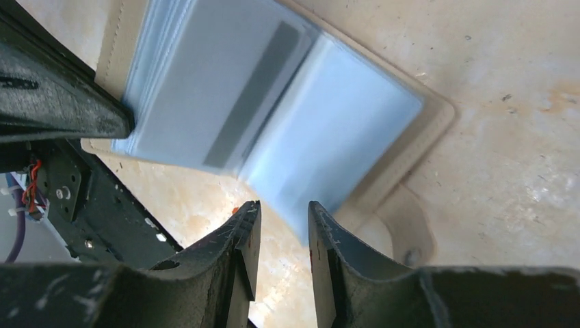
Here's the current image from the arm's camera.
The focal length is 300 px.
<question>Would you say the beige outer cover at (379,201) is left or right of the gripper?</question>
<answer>right</answer>
